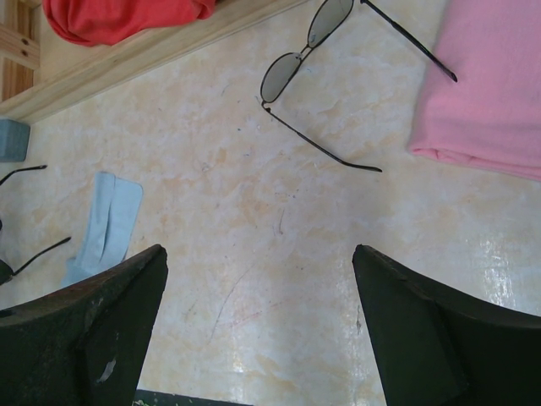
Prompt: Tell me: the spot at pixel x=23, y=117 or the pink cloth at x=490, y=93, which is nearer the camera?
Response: The pink cloth at x=490, y=93

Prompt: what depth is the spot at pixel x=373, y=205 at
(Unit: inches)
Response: About 12.6 inches

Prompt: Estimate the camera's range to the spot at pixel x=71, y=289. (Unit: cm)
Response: About 9.2 centimeters

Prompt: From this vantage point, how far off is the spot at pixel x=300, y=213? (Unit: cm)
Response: About 34.9 centimeters

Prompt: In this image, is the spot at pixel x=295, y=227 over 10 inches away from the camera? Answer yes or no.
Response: Yes

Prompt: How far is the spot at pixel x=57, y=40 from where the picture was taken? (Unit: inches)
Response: About 22.1 inches

